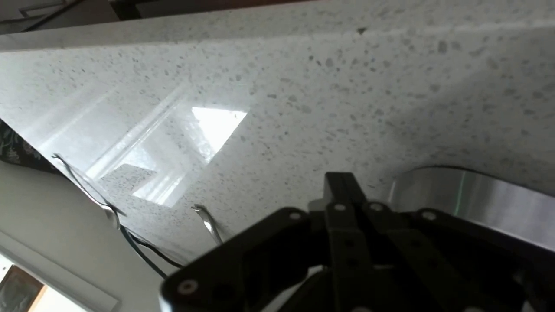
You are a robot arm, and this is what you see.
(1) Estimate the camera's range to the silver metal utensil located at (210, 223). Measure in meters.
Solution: 0.392
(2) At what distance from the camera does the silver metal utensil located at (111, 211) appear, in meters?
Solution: 0.588
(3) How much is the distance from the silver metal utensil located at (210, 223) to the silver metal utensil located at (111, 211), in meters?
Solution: 0.299
